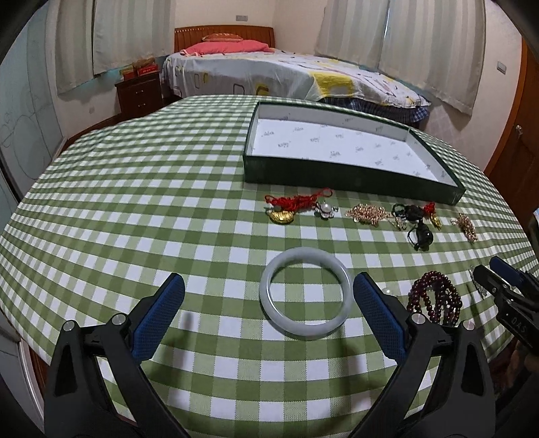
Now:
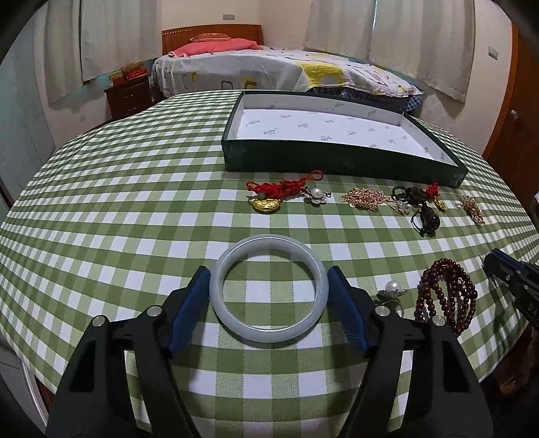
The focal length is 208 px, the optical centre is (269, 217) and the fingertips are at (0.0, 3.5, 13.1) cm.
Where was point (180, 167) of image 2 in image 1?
[200, 174]
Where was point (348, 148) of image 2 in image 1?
[356, 169]
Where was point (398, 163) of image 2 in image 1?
[400, 182]
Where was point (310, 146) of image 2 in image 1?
[323, 165]
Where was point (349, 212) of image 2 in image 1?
[353, 226]
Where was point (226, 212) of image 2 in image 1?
[246, 221]
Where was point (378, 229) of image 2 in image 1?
[377, 242]
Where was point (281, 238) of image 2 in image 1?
[298, 247]
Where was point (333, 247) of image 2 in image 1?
[338, 256]
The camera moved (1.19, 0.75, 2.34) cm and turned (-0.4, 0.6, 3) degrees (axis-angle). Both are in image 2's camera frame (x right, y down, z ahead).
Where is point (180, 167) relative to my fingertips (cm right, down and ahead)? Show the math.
Same point in image 1: (200, 174)
Lens distortion: too large to triangulate
Depth ≈ 20.7 cm
Right of the camera ≈ -9.7 cm
Down from the camera ≈ -5.5 cm
From the fingertips = (right, down, depth) − fingertips = (-9.7, -5.5, 20.7) − (0.0, 3.5, 13.1) = (-9.7, -9.0, 7.6) cm
Would closing now pinch that exact spot? no
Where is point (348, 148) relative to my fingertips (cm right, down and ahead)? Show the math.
Same point in image 1: (356, 169)
Lens distortion: too large to triangulate
Depth ≈ 17.8 cm
Right of the camera ≈ 7.4 cm
Down from the camera ≈ -6.5 cm
From the fingertips = (right, down, depth) − fingertips = (7.4, -6.5, 17.8) − (0.0, 3.5, 13.1) = (7.4, -10.0, 4.7) cm
Would closing now pinch that exact spot? no
